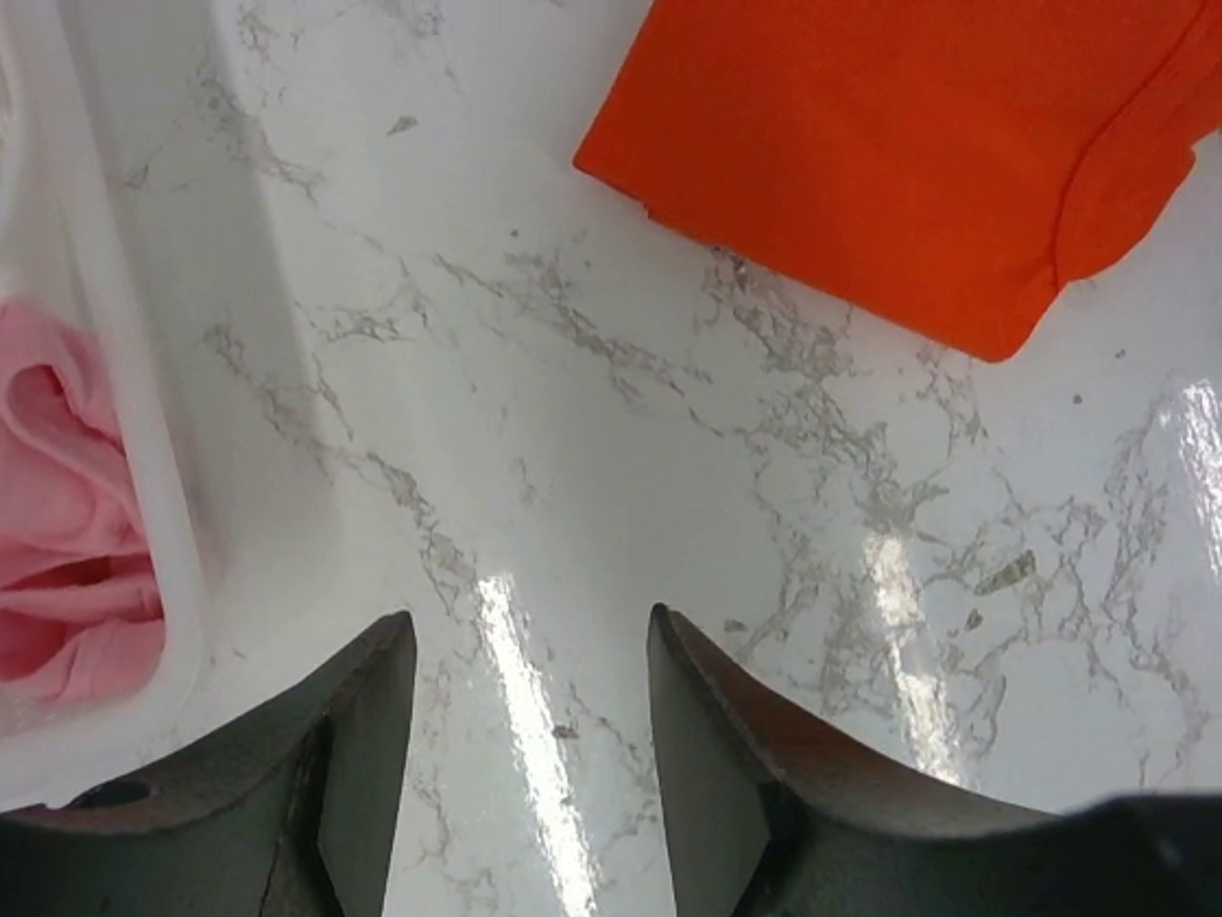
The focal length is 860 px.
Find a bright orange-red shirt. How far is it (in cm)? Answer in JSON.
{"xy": [939, 162], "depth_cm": 28.8}
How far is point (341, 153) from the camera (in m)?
0.34
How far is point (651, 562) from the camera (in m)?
0.34
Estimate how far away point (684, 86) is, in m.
0.30
